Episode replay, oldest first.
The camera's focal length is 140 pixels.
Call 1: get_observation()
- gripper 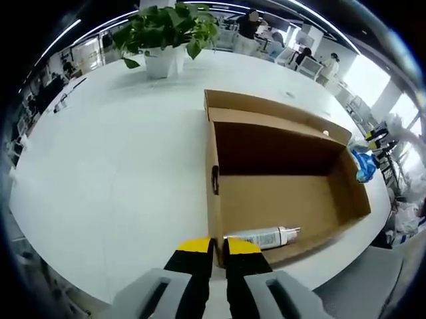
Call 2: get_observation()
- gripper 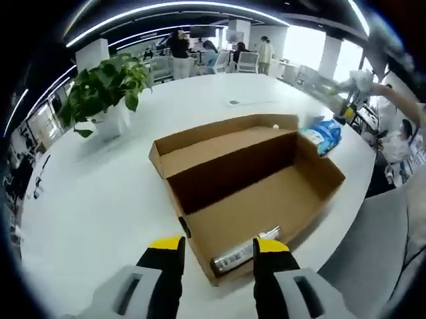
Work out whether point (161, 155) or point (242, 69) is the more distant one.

point (242, 69)

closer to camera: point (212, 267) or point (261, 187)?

point (212, 267)

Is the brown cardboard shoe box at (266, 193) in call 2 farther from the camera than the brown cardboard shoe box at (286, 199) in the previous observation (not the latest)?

yes

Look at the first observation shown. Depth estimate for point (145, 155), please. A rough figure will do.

about 23 centimeters

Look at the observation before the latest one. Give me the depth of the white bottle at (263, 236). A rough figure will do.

about 16 centimeters

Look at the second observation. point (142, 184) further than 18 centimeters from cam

yes

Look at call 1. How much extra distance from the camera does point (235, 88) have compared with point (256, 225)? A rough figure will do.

about 19 centimeters

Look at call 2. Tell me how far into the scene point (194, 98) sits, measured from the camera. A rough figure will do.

about 56 centimeters

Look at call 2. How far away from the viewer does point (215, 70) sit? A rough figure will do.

about 206 centimeters

